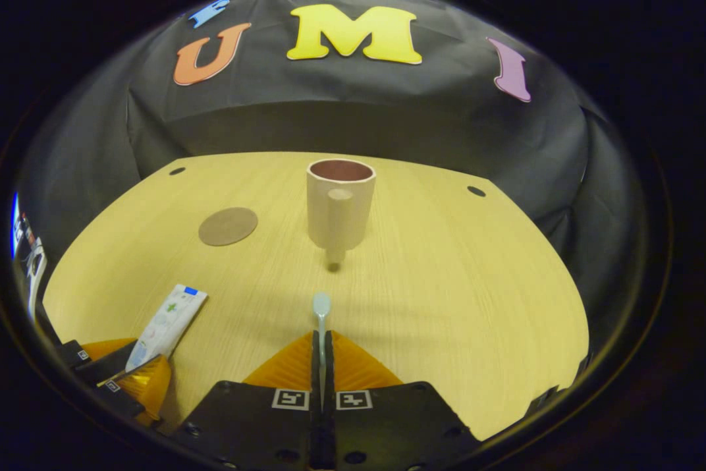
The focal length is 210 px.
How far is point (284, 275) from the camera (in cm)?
23.2
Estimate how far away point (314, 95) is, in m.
0.420
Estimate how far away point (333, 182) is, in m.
0.204
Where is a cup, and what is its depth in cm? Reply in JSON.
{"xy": [339, 207], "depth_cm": 18.2}
